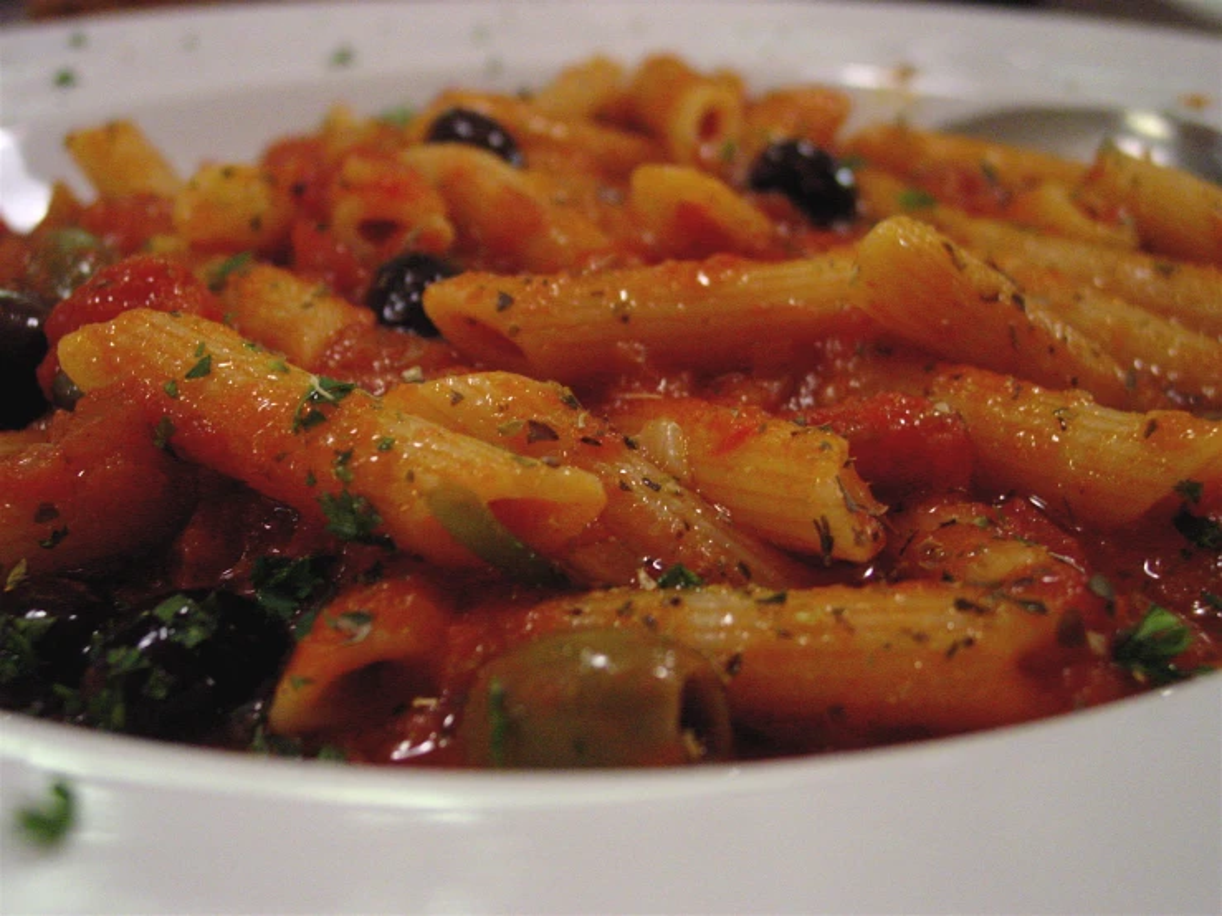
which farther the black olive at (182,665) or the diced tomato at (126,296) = diced tomato
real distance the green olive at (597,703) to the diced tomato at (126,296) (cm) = 6.2
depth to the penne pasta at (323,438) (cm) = 12.4
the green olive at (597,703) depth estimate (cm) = 11.0
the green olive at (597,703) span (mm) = 18
